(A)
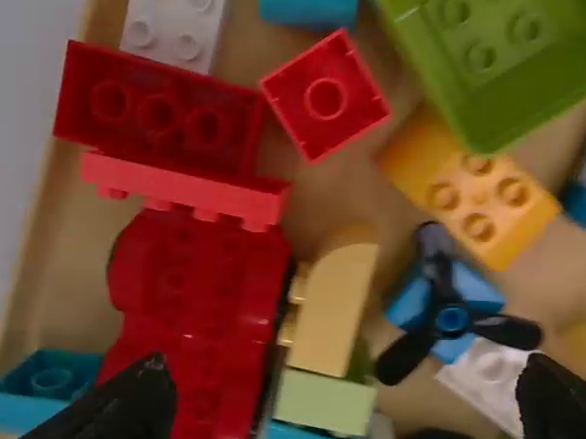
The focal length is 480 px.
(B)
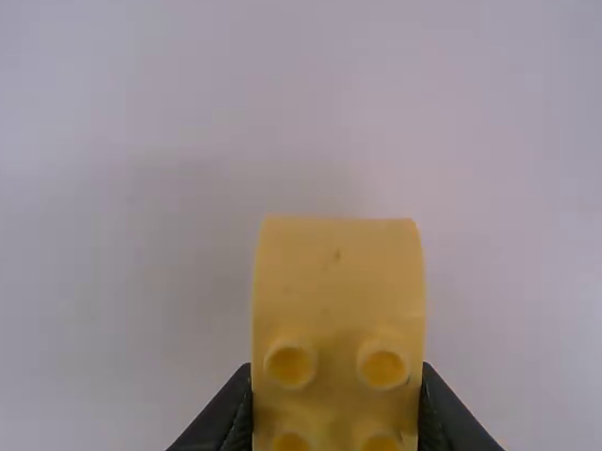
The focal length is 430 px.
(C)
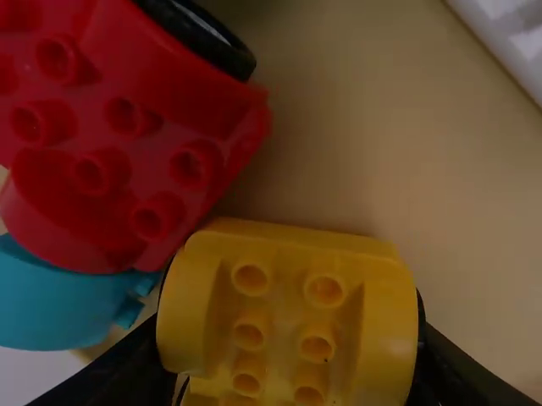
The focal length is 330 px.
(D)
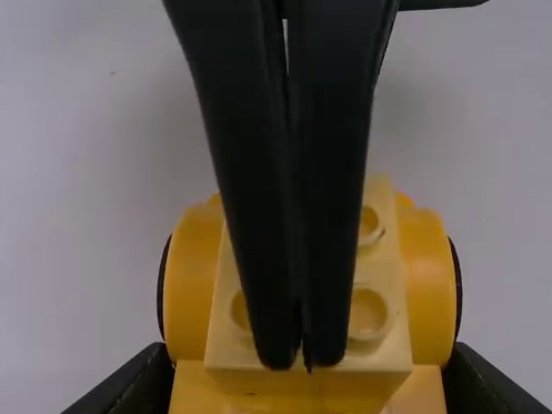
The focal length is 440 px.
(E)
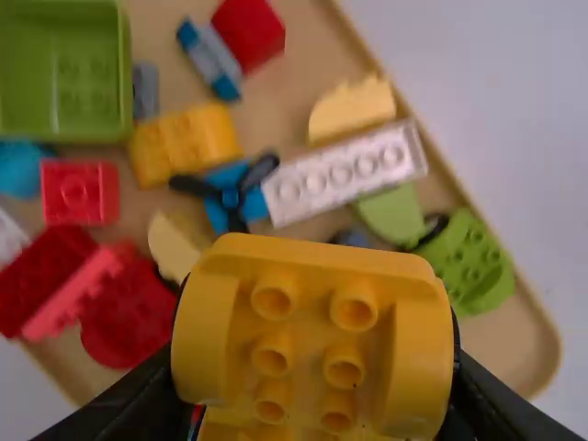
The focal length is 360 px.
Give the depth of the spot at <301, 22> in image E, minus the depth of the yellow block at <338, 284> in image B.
13.1 cm
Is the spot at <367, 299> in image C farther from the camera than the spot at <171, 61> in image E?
no
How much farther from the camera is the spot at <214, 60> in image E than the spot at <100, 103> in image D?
4.3 cm
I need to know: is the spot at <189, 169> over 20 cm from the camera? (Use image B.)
no
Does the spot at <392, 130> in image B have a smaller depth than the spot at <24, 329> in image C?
no
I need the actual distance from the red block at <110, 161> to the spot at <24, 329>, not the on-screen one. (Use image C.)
5.3 cm
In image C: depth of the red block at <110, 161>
7.1 cm
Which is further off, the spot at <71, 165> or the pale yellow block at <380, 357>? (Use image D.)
the spot at <71, 165>
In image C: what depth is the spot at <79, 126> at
7.0 cm
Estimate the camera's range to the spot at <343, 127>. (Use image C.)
8.4 cm
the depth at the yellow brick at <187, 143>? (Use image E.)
19.5 cm
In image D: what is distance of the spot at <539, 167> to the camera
13.1 cm
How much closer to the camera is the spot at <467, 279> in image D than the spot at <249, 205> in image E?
9.2 cm
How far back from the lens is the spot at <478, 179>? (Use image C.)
8.3 cm
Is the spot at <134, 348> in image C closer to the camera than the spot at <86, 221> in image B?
yes
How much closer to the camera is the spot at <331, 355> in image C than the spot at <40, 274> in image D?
4.9 cm
